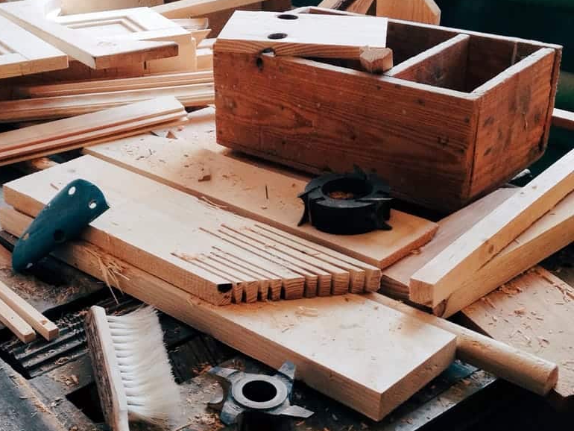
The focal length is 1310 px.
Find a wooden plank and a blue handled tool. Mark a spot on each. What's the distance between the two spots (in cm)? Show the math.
Wooden plank: at (294, 333), depth ≈ 156.9 cm
Blue handled tool: at (59, 222), depth ≈ 175.4 cm
Gap across the image ≈ 33.3 cm
Depth gap = 175.4 − 156.9 = 18.5 cm
Straight-line distance = √(gap across the image² + depth gap²) = √(33.3² + 18.5²) = 38.1 cm
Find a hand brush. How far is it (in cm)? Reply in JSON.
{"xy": [131, 390], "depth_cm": 151.0}
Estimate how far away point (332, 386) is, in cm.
150.9
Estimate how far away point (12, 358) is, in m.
1.631
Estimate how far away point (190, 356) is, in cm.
164.1
